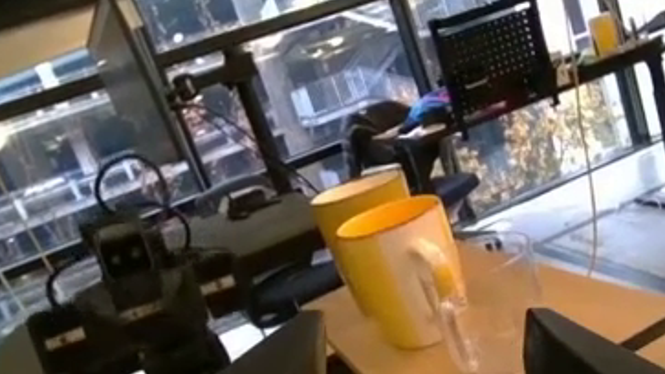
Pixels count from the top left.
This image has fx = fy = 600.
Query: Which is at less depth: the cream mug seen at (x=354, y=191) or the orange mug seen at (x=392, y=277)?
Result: The orange mug
